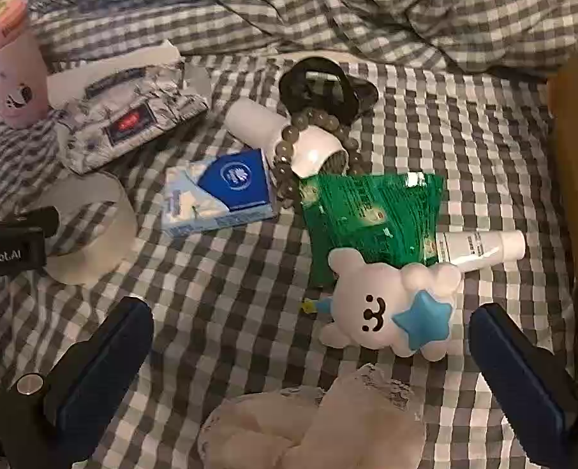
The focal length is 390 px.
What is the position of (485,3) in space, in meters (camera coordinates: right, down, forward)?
(0.167, -0.194, 0.264)

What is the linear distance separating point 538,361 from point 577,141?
0.625 ft

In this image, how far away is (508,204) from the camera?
24.2 cm

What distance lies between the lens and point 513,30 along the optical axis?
0.27 metres

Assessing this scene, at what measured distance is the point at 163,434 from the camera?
183mm

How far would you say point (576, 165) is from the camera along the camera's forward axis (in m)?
0.20

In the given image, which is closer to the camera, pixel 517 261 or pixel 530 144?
pixel 517 261

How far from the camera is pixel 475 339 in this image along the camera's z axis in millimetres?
103

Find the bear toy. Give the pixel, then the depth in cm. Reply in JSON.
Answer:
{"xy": [388, 304], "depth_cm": 17.7}

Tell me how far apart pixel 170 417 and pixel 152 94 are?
22.3cm

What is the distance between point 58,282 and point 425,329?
0.23 m

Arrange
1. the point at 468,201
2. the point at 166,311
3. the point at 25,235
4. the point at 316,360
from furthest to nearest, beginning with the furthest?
the point at 468,201 > the point at 166,311 > the point at 316,360 > the point at 25,235

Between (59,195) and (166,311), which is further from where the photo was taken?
(59,195)

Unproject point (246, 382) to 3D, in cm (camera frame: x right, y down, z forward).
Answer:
(-2.3, 7.8, 19.7)

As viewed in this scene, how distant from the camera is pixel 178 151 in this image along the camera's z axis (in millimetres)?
308

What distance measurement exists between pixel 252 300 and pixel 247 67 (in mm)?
248

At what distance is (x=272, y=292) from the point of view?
228 mm

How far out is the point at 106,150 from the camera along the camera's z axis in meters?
0.25
